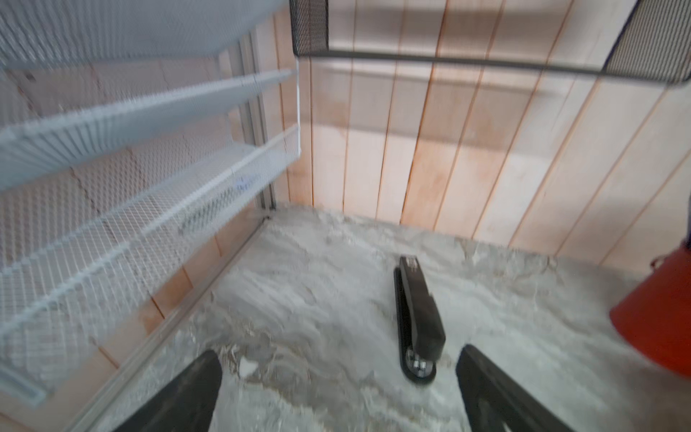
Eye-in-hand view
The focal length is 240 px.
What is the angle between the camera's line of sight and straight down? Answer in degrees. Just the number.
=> 55
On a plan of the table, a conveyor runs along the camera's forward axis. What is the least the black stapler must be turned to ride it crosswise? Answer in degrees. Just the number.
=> 89
